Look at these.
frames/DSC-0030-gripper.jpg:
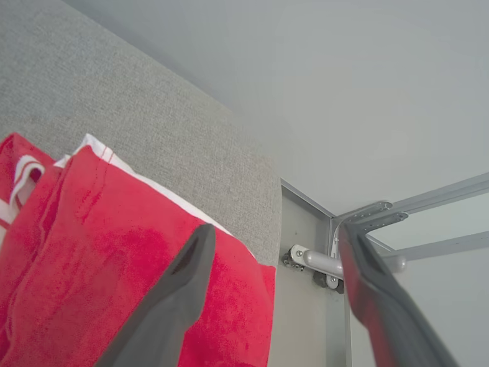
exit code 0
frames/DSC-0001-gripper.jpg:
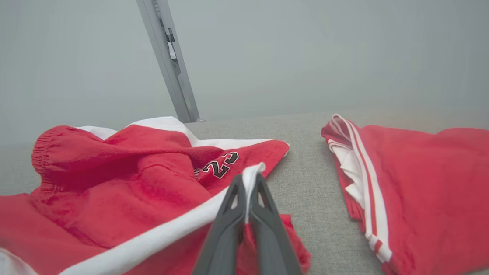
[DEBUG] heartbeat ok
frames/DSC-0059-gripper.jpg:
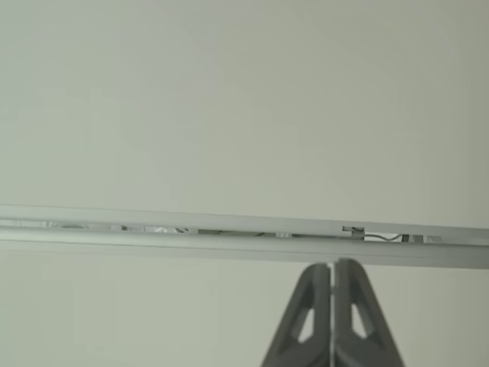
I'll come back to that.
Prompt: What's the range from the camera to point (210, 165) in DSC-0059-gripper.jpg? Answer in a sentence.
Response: It's about 66.1 cm away.

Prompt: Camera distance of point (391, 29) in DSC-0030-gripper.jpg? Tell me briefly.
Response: Around 38.9 cm.

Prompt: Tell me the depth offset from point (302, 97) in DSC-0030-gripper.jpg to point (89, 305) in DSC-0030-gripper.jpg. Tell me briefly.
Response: Close to -34.2 cm.

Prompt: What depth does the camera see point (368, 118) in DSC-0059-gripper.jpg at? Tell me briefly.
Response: About 60.9 cm from the camera.

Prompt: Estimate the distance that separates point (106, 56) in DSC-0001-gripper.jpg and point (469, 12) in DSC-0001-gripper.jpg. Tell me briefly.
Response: About 87.9 cm.

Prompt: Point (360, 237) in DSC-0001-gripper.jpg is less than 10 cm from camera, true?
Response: No

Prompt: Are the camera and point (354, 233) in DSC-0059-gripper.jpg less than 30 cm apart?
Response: No

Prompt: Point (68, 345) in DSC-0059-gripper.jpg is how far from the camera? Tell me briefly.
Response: Maybe 79.5 cm.

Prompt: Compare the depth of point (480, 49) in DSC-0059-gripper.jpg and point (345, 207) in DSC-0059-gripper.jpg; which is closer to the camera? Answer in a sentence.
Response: Point (480, 49) in DSC-0059-gripper.jpg is nearer the lens.

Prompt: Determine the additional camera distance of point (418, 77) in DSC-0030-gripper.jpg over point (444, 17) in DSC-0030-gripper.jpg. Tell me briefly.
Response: 7.4 cm, approximately.

